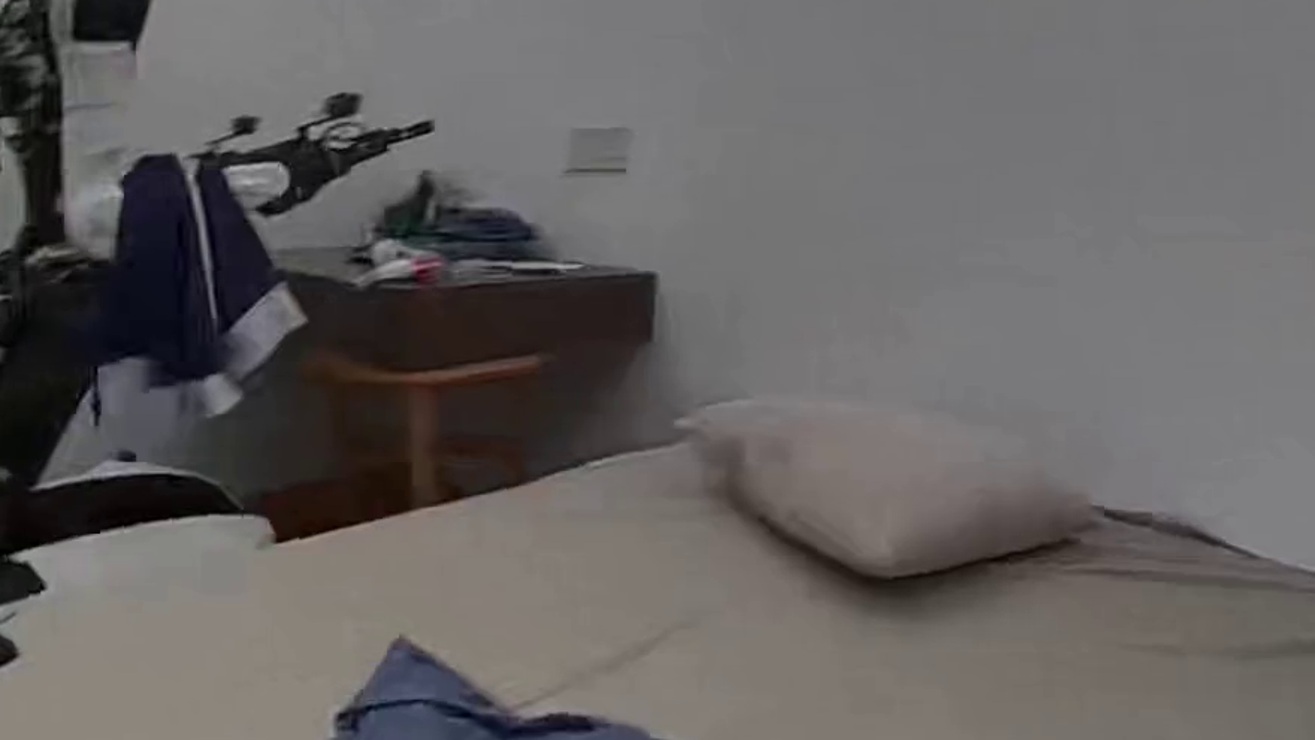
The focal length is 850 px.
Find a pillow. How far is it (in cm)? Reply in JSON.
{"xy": [883, 489], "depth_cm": 88.9}
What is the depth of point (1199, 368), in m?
1.058
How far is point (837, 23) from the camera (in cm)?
131.9
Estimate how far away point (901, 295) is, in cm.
135.8
